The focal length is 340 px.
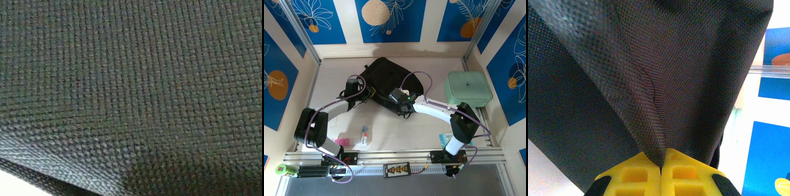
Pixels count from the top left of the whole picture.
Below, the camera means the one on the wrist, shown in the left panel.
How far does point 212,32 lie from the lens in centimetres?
8.2

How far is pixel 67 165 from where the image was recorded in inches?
3.19

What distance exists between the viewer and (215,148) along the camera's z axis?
0.229ft

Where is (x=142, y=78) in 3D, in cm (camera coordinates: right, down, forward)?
(0.3, -0.4, 8.2)

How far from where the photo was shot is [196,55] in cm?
8.0

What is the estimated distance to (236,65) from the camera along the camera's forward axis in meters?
0.077

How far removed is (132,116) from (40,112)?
22mm

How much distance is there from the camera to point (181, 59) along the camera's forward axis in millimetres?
81

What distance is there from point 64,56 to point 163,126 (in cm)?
3.2

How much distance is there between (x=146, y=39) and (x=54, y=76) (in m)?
0.024

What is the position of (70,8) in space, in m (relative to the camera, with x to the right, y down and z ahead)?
(-0.015, -0.023, 0.094)

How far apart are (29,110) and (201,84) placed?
4.0 cm

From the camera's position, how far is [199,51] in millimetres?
81

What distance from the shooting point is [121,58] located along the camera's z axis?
0.085 metres
